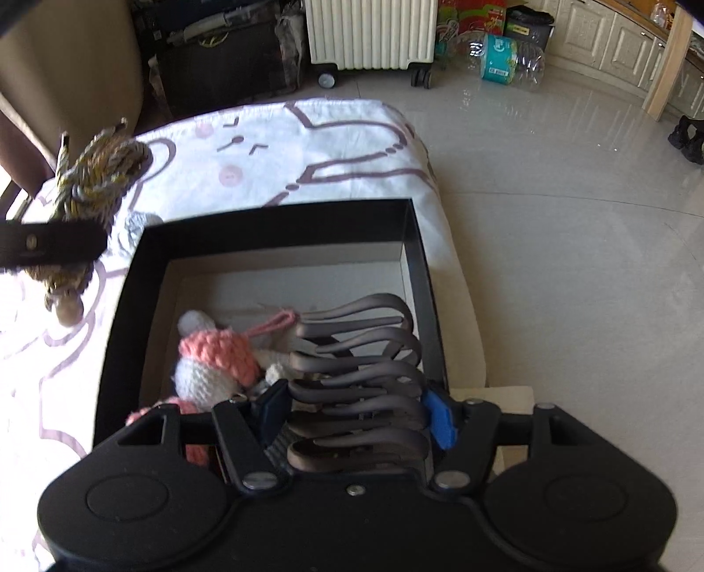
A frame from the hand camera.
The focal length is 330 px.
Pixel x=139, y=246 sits 0.194 meters from the camera.
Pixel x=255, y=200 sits 0.304 meters from the camera.
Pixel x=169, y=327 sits 0.226 meters from the camera.
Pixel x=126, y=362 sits 0.171 meters from the camera.
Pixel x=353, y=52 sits 0.695 meters from the camera.
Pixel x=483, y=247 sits 0.490 meters from the camera.
